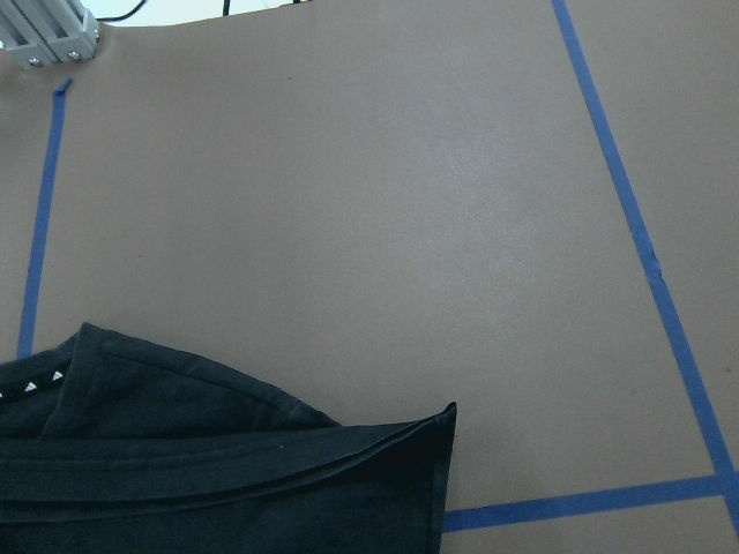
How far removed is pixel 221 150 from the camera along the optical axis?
15.35 inches

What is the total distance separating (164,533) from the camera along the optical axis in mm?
288

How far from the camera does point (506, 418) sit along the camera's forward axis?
0.30 metres

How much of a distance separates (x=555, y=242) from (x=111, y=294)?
0.29 meters

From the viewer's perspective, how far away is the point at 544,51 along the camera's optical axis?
15.73 inches

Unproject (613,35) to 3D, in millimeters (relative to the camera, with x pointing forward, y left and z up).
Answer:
(399, -182, 180)

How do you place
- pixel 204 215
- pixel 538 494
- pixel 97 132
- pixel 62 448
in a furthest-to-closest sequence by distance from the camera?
pixel 97 132, pixel 204 215, pixel 62 448, pixel 538 494

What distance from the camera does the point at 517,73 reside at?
0.39 m

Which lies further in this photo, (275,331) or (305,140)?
(305,140)

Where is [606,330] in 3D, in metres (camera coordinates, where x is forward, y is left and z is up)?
(0.312, -0.138, -0.032)

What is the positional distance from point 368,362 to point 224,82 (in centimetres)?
25.2

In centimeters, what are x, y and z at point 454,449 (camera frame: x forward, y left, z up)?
(29.4, -4.6, -9.6)

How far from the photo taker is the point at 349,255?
1.136 feet

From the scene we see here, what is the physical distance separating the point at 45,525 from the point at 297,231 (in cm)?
22.2

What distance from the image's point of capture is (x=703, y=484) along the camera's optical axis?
275 mm

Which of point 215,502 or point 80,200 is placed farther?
point 80,200

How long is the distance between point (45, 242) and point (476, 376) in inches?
12.07

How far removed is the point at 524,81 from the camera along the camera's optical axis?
1.280ft

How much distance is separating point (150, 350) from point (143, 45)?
26.5 cm

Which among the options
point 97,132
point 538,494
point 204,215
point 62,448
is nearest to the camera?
point 538,494

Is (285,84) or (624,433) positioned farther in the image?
(285,84)

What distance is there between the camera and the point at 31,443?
31.2cm

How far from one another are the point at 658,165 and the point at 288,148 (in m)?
0.25
